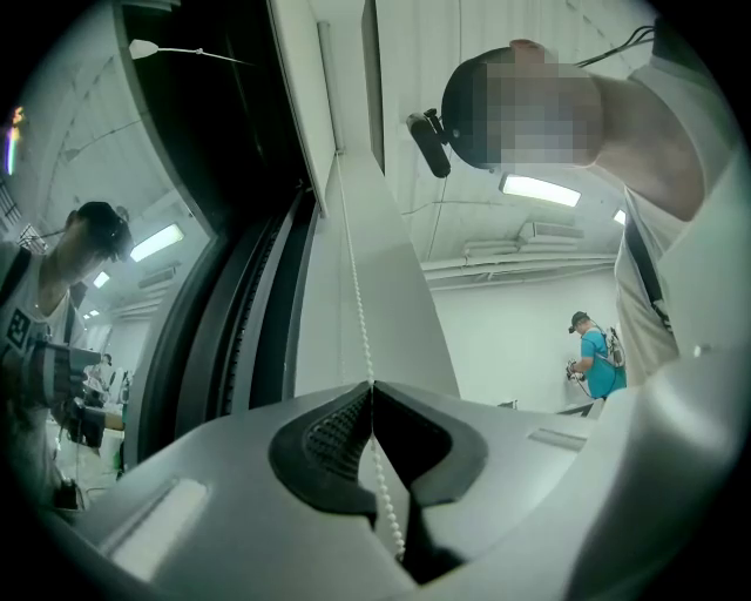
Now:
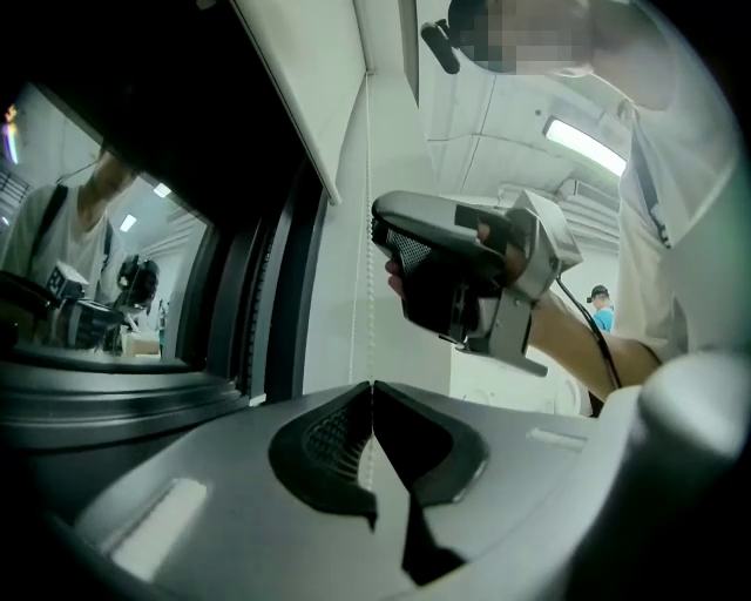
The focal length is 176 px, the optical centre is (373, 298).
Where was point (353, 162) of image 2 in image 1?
[328, 265]
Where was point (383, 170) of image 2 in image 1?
[363, 276]
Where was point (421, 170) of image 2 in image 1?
[408, 272]
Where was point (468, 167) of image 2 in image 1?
[434, 233]
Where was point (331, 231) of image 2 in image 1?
[309, 369]
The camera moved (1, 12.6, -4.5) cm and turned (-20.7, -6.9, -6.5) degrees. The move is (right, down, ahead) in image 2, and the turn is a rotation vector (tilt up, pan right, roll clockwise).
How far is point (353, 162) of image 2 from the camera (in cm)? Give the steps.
In image 1: (328, 265)
Lens distortion: too large to triangulate
Estimated depth ≈ 35.9 cm
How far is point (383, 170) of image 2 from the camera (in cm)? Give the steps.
In image 1: (363, 276)
Lens distortion: too large to triangulate
Estimated depth ≈ 33.9 cm
